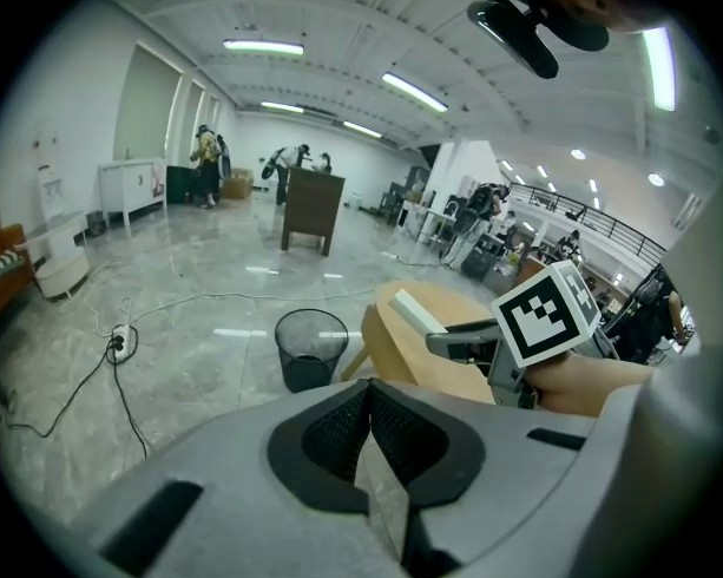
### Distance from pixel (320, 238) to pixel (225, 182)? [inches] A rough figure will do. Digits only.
113

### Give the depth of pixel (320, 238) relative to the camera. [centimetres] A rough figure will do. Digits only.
215

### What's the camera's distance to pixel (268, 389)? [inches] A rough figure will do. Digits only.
22

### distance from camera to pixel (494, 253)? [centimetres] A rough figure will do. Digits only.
249

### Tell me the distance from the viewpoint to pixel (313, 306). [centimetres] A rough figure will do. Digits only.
104

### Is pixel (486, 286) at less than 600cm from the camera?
Yes.

